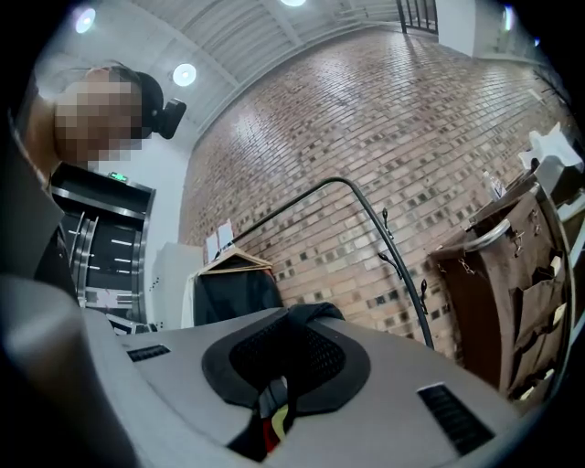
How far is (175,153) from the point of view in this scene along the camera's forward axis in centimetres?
250.1

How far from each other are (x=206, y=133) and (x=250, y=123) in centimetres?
220.2

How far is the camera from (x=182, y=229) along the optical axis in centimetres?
192.6

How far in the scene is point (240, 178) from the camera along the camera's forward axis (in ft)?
4.417

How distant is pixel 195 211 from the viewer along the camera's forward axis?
1777 millimetres

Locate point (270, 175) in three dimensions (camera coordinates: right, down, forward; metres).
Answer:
(-0.206, -0.503, 1.137)

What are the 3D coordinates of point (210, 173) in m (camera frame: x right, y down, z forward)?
(-1.248, -0.900, 1.801)

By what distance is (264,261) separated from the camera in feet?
2.980

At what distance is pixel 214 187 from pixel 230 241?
3.753ft

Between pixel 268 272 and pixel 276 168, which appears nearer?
pixel 268 272

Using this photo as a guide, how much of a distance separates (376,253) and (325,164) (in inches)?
26.43

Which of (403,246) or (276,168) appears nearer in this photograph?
(403,246)

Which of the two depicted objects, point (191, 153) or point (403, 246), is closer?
point (403, 246)

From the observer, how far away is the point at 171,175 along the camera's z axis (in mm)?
2246

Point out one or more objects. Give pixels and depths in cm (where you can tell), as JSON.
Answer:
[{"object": "coat rack", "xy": [390, 245], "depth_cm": 43.2}, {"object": "black bag strap", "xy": [310, 316]}]

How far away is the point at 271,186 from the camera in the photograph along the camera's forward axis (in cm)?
110.0

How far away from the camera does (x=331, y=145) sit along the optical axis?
2.981 ft

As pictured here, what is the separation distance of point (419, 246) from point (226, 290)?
103.1cm
